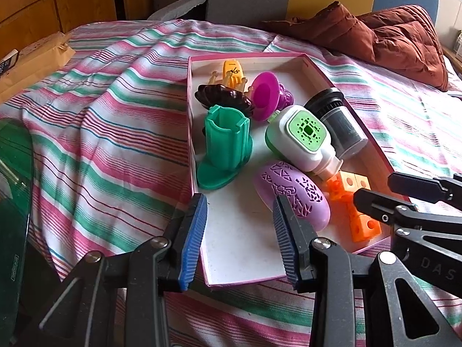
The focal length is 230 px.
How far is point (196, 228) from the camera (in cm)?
9.2
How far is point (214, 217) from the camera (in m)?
0.178
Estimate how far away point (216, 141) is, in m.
0.181
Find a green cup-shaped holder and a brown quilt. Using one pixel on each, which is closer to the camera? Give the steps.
Green cup-shaped holder: pixel (229, 143), depth ≈ 17.9 cm
Brown quilt: pixel (398, 39), depth ≈ 41.7 cm
Depths: 17.9 < 41.7
Closer: green cup-shaped holder
